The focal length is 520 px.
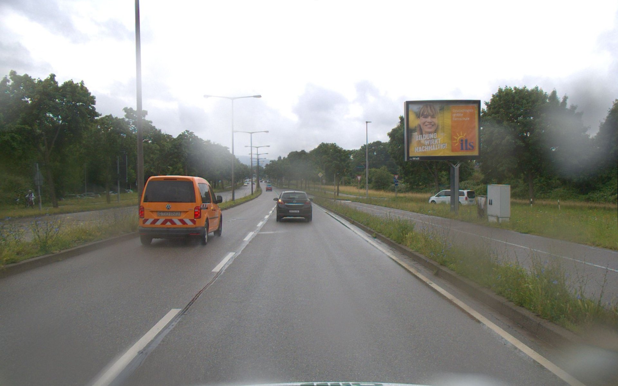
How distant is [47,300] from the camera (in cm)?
698

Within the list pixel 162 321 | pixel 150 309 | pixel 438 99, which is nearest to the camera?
pixel 162 321

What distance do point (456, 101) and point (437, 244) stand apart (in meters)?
16.6

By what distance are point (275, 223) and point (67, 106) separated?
2494cm

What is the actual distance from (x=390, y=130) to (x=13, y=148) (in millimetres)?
40046

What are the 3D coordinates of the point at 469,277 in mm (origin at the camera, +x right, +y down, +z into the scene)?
(2470, 1328, 8279)

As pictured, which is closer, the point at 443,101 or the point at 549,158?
the point at 443,101

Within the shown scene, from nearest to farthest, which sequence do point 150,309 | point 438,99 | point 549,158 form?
1. point 150,309
2. point 438,99
3. point 549,158

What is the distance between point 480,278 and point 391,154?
194 ft

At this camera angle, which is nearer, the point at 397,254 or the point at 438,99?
the point at 397,254

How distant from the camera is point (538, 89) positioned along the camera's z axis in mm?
51907

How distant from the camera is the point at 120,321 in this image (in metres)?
5.91

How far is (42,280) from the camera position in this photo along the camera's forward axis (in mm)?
8480

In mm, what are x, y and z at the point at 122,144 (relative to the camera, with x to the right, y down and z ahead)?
(-19165, -4334, 51894)

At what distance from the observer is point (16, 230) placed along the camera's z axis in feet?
34.5

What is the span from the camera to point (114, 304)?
6.69 m

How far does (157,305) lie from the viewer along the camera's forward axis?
22.1 ft

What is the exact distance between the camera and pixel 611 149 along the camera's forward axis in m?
47.5

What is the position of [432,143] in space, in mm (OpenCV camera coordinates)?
(5861, -2192, 25744)

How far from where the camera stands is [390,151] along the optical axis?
6684 centimetres

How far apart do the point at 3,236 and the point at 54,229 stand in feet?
9.23

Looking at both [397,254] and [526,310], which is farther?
[397,254]

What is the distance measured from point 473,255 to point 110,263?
272 inches
